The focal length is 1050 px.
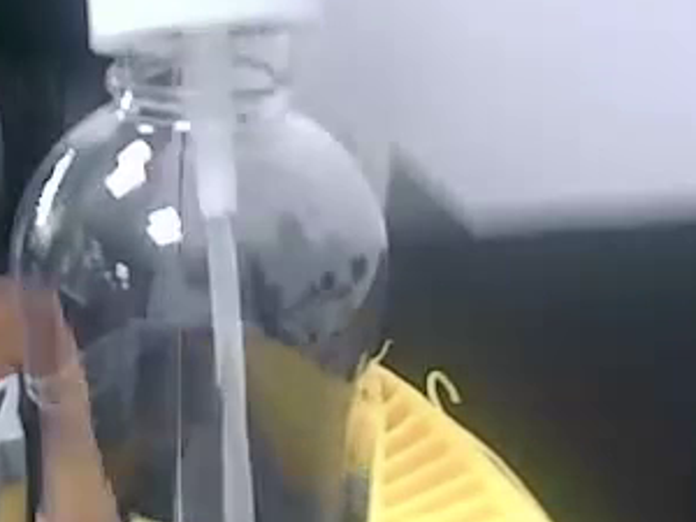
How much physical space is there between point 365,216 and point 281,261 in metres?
0.01

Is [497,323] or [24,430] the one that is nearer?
[24,430]

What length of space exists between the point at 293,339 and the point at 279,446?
1.1cm

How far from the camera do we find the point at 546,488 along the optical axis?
38.6 cm

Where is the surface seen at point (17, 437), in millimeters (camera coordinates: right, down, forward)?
(-36, 19, 112)

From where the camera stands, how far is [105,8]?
9.9 centimetres

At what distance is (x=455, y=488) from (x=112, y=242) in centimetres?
4.2

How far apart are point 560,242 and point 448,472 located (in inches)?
18.89

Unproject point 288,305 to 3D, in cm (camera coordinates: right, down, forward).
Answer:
(-0.6, 0.4, 10.5)

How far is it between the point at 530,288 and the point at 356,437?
1.372 ft

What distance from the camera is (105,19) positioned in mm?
100

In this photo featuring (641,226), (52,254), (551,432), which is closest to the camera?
(52,254)

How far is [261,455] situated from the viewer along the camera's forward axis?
0.11m

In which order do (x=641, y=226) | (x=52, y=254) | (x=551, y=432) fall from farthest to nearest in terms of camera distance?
(x=641, y=226)
(x=551, y=432)
(x=52, y=254)

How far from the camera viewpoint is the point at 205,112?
0.10 meters

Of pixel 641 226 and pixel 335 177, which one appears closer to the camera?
pixel 335 177

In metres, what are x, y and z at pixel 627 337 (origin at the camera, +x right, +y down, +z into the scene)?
(0.121, 0.033, 0.492)

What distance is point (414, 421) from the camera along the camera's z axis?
0.12 metres

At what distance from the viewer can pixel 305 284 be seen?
4.15 inches

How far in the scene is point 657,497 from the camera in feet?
1.28

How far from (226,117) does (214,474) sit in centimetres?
3.6

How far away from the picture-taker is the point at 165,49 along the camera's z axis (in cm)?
9.9

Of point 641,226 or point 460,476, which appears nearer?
point 460,476
